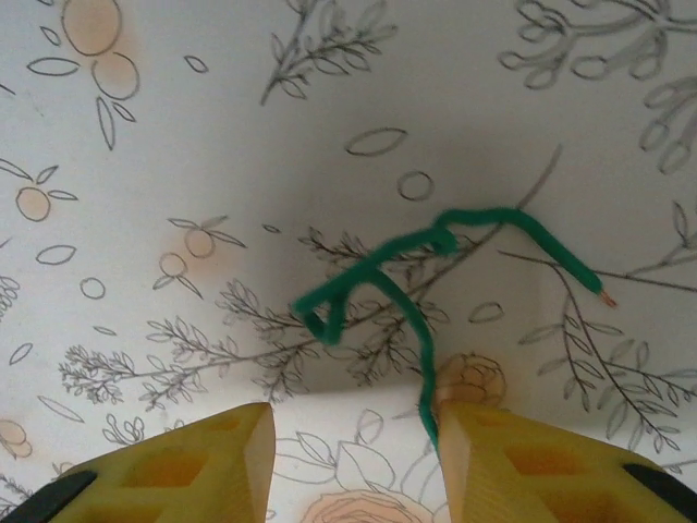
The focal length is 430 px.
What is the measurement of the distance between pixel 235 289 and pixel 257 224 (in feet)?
0.054

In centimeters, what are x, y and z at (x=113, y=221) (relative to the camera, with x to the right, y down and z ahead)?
(-5.3, -0.9, 9.4)

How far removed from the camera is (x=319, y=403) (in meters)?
0.102

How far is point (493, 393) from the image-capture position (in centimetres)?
9.4

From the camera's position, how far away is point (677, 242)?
0.078m

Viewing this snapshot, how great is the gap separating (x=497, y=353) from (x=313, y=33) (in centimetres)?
7.3

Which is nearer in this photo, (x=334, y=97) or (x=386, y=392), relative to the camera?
(x=334, y=97)

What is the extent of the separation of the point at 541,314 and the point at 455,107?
0.045 meters

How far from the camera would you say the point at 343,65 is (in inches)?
3.00

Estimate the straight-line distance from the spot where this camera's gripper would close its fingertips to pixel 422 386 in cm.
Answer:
1.7

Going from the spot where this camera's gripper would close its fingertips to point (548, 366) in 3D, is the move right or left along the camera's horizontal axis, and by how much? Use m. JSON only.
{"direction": "right", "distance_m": 0.041}

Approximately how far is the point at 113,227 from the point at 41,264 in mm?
24

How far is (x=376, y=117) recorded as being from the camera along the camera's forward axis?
78 mm

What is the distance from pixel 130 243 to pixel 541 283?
8.9 centimetres

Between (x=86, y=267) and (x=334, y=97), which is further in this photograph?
(x=86, y=267)

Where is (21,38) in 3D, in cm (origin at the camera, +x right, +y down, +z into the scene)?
(-6.5, -4.4, 8.3)

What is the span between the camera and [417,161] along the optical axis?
0.080 meters

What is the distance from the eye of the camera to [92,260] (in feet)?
0.322

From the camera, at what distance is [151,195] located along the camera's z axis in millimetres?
91

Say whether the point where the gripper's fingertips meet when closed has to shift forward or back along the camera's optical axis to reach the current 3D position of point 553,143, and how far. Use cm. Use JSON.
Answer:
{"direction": "back", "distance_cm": 1.8}

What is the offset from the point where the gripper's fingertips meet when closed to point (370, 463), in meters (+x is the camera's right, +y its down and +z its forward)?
(0.004, 0.015, 0.013)

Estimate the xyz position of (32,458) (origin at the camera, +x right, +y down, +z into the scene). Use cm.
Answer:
(-9.5, 5.8, 12.5)

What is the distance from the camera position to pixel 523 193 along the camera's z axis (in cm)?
7.9

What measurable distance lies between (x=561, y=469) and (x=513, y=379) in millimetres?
24
